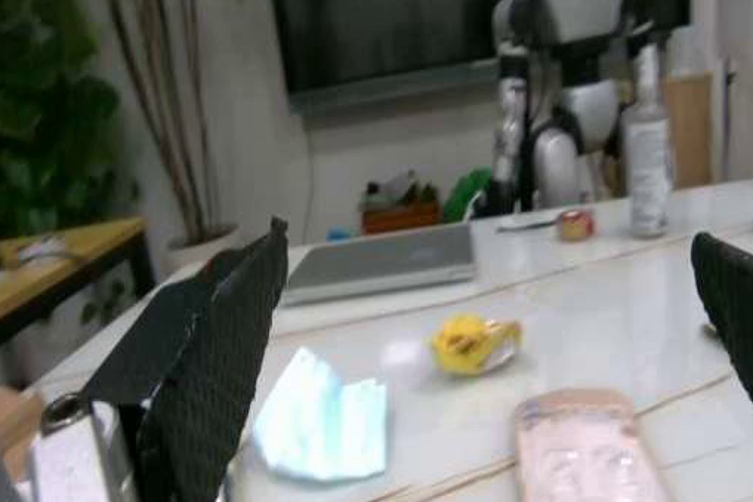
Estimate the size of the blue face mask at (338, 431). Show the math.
Physical size ≈ 12.5 cm
Edges: (267, 399), (385, 453)
Size in the image = √((385 − 267)² + (453 − 399)²) = 130 px
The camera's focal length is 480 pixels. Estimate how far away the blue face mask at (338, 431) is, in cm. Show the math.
Distance from the camera = focal length × physical size ÷ size in the image = 480 × 12.5 ÷ 130 = 46.2 cm
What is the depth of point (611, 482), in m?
0.374
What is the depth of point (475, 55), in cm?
240.1
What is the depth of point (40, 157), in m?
2.161
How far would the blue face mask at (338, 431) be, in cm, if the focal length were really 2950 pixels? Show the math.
Distance from the camera = focal length × physical size ÷ size in the image = 2950 × 12.5 ÷ 130 = 283.7 cm
